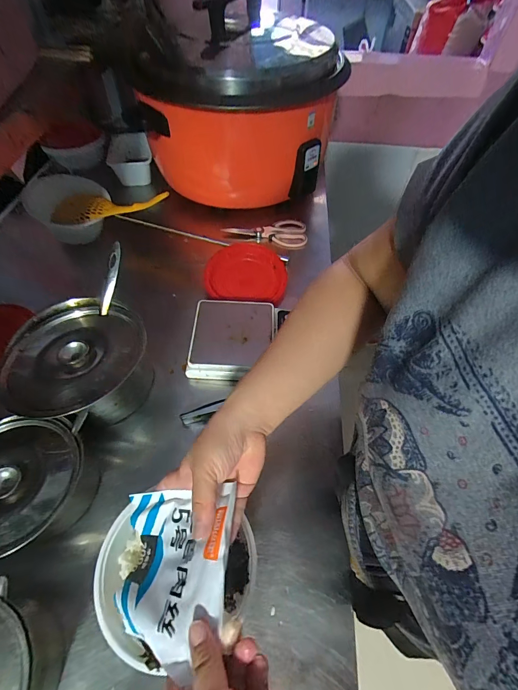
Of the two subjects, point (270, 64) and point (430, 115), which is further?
point (430, 115)

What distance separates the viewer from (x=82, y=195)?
27.91 inches

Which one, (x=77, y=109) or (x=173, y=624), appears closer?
(x=173, y=624)

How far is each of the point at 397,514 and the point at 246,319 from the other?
0.41 meters

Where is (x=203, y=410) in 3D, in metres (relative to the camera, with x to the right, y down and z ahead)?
(-0.085, 0.101, 0.491)

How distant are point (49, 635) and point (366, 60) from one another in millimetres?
1393

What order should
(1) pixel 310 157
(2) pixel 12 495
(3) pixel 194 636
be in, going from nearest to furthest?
1. (3) pixel 194 636
2. (2) pixel 12 495
3. (1) pixel 310 157

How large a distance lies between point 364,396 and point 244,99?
1.944 ft

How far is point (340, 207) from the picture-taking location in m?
1.20

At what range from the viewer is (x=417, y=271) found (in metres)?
0.20

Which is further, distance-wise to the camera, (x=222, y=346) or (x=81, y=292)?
(x=81, y=292)

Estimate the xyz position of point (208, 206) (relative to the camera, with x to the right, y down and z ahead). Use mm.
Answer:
(-128, -352, 808)

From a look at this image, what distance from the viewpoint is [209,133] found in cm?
66.2

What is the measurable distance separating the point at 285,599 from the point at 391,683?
0.634 ft

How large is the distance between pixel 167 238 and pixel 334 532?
26.29 inches

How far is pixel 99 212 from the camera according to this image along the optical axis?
69.8 cm

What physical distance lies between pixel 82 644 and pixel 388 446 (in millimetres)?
425

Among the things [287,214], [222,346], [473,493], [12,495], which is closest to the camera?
[473,493]

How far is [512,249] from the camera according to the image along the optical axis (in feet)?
0.55

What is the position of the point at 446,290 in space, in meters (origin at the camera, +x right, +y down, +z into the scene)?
(0.114, -0.033, 0.194)

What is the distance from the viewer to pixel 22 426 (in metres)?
0.41

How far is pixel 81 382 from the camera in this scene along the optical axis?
42.2cm

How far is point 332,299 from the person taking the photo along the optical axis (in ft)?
1.10
